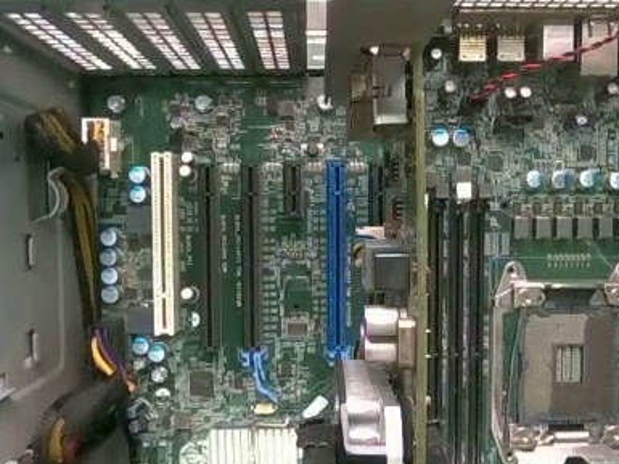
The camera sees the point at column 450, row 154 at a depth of 0.309 m.
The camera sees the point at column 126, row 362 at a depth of 0.308 m.
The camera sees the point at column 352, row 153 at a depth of 0.310 m.
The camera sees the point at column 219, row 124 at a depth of 0.310 m.
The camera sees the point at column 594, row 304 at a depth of 0.308 m.
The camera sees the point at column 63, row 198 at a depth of 0.270 m.
